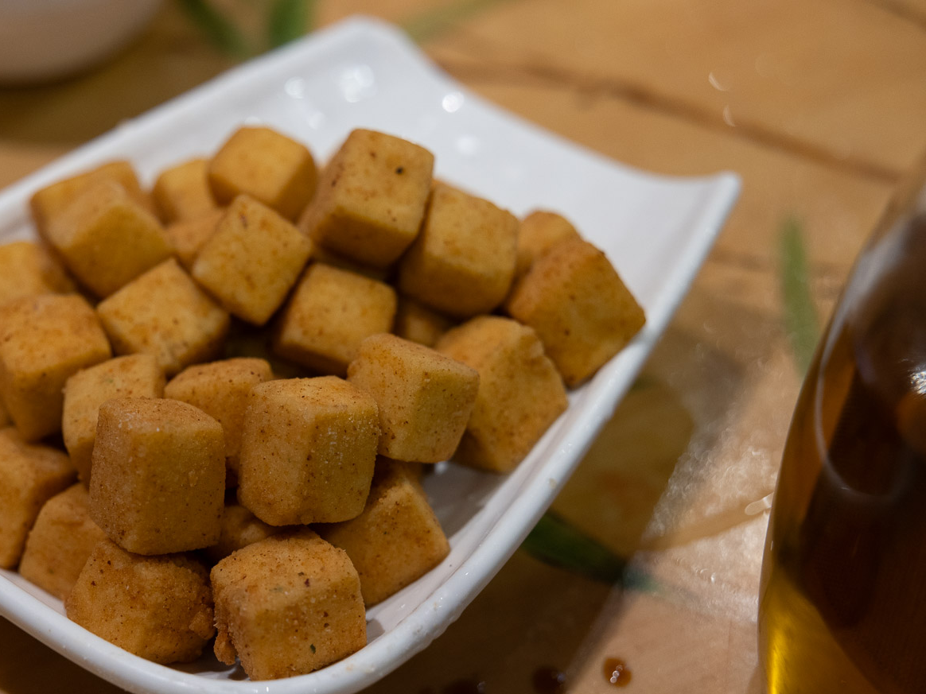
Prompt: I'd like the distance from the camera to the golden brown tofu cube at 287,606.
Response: 7.1 inches

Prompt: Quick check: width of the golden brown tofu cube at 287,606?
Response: 0.8 inches

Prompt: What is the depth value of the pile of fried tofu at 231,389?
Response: 8.0 inches

